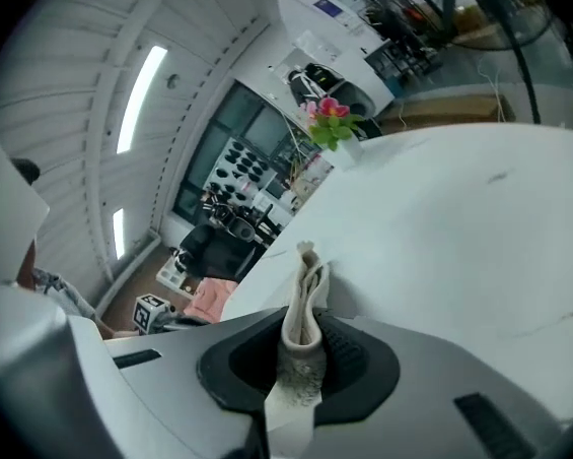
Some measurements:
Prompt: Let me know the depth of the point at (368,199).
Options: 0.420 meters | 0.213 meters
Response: 0.213 meters

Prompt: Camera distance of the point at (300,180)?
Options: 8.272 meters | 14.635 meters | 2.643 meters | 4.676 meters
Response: 2.643 meters

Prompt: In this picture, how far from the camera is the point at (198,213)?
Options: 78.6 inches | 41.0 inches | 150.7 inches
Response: 150.7 inches

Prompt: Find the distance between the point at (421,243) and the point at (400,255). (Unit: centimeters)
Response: 2.4 centimeters

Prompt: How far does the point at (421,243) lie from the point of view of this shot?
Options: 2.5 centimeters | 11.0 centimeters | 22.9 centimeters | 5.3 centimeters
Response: 11.0 centimeters

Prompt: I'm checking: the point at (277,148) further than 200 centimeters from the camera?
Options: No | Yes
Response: Yes

